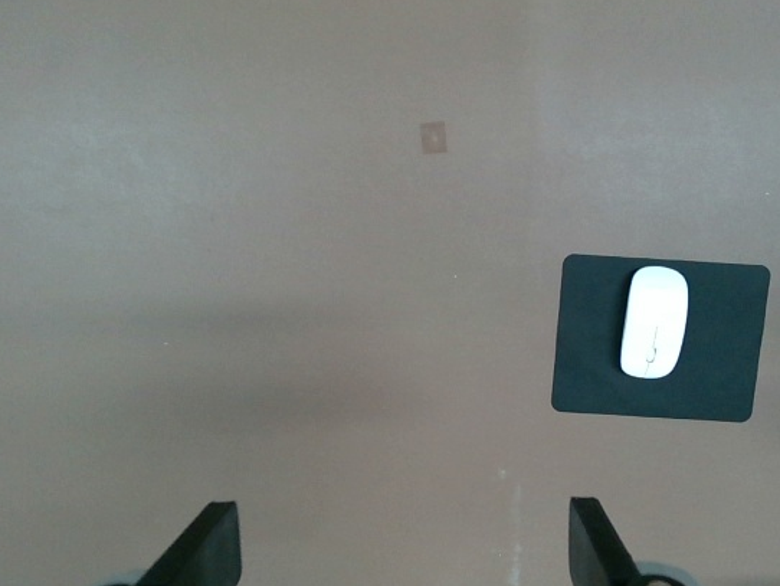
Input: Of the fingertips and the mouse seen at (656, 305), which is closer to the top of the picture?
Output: the mouse seen at (656, 305)
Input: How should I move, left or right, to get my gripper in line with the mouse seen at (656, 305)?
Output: right
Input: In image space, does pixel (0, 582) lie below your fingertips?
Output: yes
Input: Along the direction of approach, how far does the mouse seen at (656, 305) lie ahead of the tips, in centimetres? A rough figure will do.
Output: 38 cm
